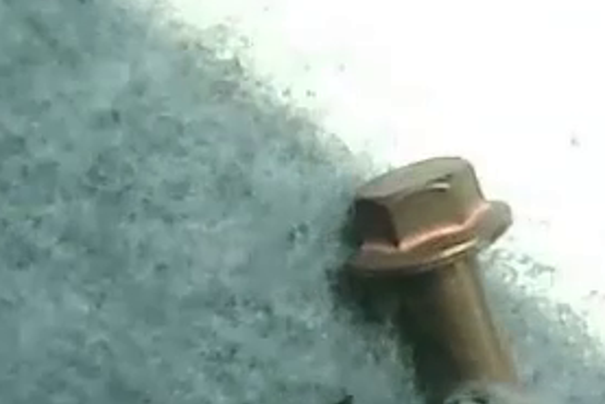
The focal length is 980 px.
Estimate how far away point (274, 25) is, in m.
0.123
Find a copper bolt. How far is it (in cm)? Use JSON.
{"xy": [422, 219], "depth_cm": 12.0}
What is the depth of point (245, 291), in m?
0.125
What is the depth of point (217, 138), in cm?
12.3
